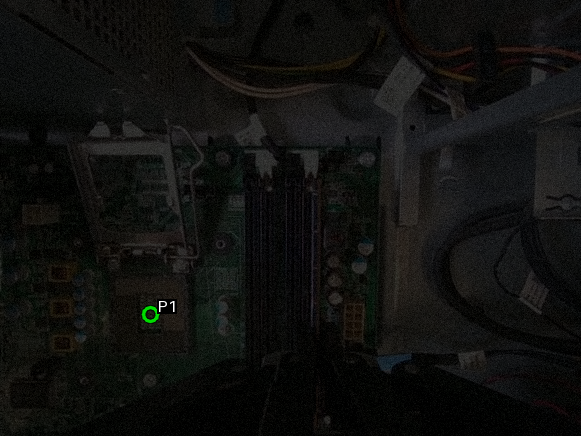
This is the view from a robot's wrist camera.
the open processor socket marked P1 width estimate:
1.6in
